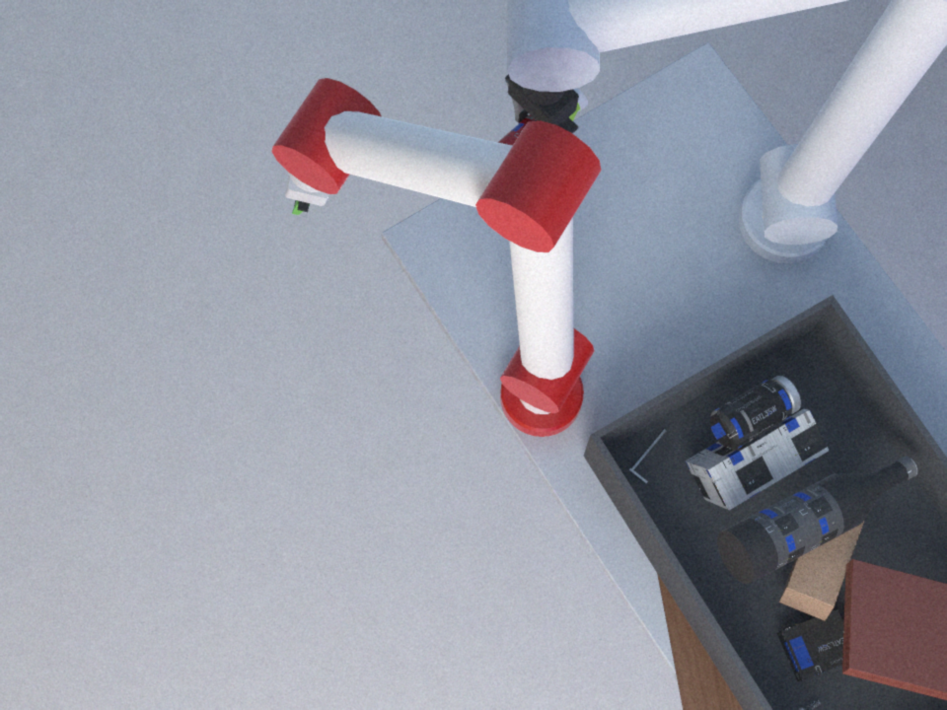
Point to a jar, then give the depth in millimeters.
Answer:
[755, 412], 2016 millimeters

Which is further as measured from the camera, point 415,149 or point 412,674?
point 412,674

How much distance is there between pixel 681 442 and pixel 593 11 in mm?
734

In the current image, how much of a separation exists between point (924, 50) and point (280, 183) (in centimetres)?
175.1

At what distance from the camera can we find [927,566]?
2.10 meters

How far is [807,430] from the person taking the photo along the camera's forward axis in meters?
2.05

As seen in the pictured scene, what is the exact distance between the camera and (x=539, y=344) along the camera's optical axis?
1.84 meters

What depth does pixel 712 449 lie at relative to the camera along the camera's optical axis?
6.890 feet

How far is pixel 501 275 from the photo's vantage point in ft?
7.30

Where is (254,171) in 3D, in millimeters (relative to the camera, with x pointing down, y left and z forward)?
(-391, 465, 3179)

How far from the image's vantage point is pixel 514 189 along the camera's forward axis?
1461mm

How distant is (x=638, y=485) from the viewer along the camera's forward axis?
2127 mm

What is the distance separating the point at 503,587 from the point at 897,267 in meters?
1.06

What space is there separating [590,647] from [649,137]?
42.30 inches

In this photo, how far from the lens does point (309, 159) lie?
167.0 centimetres

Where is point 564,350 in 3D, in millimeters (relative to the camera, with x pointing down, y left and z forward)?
(-6, -115, 1889)

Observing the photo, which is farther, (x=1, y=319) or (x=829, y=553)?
(x=1, y=319)

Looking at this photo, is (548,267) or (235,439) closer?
(548,267)
